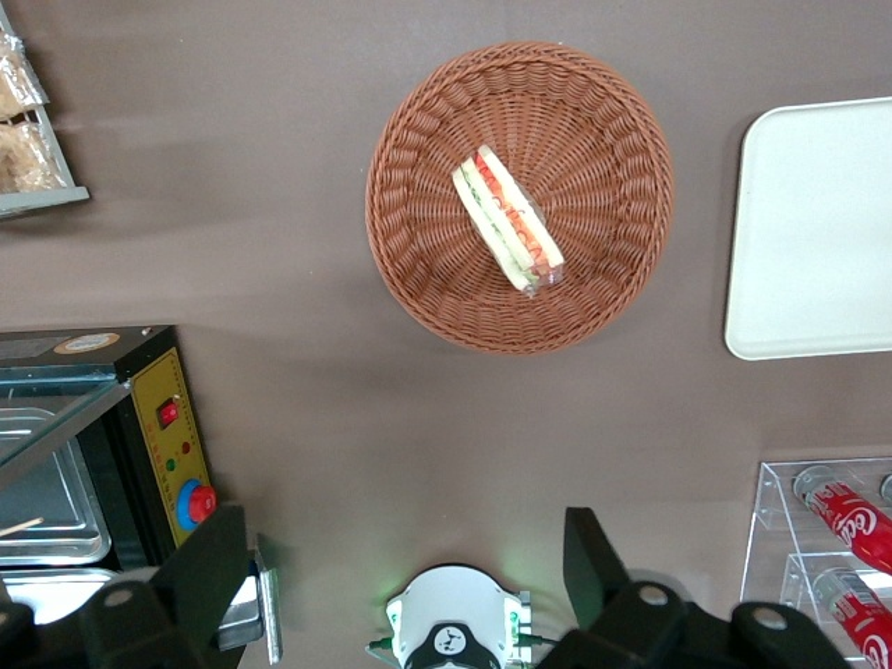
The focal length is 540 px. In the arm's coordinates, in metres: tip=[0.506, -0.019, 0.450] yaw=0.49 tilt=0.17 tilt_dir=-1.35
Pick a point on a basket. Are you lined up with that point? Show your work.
Basket: pixel (418, 265)
Where the gripper would land: (454, 258)
Error right in the picture ≈ -0.037 m
Error up in the picture ≈ -0.006 m
Picture right, in the arm's axes = (cos(yaw), sin(yaw)) = (cos(0.49), sin(0.49)) = (0.882, 0.471)
Picture up, in the arm's axes = (-sin(yaw), cos(yaw)) = (-0.471, 0.882)
Move = error right × picture right + error up × picture up = -0.037 × (0.882, 0.471) + (-0.006) × (-0.471, 0.882) = (-0.030, -0.023) m
Goal = tip + move = (0.506, -0.019) + (-0.030, -0.023) = (0.476, -0.042) m
Length of the move = √((-0.030)² + (-0.023)²) = 0.038 m
Lined up (within 0.02 m)? 0.038 ≥ 0.02, so no
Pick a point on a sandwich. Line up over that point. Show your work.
Sandwich: pixel (509, 220)
Where the gripper would land: (454, 258)
Error right in the picture ≈ 0.052 m
Error up in the picture ≈ 0.048 m
Picture right, in the arm's axes = (cos(yaw), sin(yaw)) = (cos(0.49), sin(0.49)) = (0.882, 0.471)
Picture up, in the arm's axes = (-sin(yaw), cos(yaw)) = (-0.471, 0.882)
Move = error right × picture right + error up × picture up = 0.052 × (0.882, 0.471) + 0.048 × (-0.471, 0.882) = (0.023, 0.067) m
Goal = tip + move = (0.506, -0.019) + (0.023, 0.067) = (0.529, 0.048) m
Length of the move = √(0.023² + 0.067²) = 0.071 m
Lined up already (within 0.02 m)? 0.071 ≥ 0.02, so no
